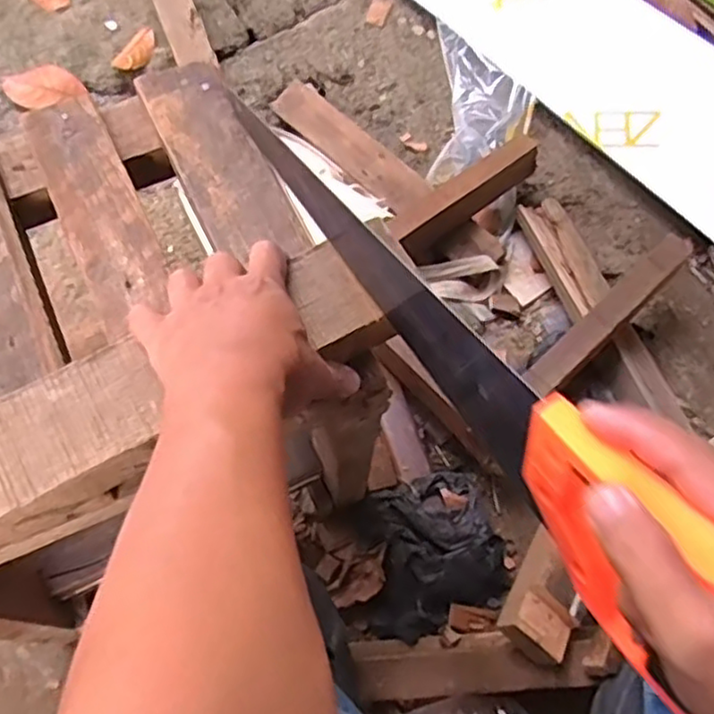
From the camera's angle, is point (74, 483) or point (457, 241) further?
point (457, 241)

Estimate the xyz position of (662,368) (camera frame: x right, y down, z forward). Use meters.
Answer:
(0.380, 0.014, 0.859)

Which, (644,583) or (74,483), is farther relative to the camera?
(74,483)

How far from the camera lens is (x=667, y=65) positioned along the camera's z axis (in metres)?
0.958

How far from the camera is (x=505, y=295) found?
93.7 centimetres

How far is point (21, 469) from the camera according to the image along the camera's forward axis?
368 millimetres

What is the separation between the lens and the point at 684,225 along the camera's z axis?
0.933 metres

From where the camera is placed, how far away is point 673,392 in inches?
33.42

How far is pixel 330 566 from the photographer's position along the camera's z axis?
777 millimetres

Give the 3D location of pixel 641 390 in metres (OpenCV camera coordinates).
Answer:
(0.329, 0.039, 0.797)

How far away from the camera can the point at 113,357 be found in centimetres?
39.7

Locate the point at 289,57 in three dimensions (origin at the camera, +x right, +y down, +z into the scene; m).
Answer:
(-0.104, -0.462, 1.065)

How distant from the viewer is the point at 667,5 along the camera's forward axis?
3.295 ft

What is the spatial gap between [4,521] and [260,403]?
0.171 m

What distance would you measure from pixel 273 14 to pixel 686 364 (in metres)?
0.825

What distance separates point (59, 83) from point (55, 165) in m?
0.648

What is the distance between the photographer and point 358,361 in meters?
0.437

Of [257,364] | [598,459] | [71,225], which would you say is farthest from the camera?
[71,225]

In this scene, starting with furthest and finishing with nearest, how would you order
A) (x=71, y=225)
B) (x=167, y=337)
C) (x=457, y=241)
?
1. (x=457, y=241)
2. (x=71, y=225)
3. (x=167, y=337)

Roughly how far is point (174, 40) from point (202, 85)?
1.794 feet

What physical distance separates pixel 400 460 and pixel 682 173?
1.790 feet

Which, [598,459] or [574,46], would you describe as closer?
[598,459]

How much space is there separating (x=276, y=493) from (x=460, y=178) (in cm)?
73.9
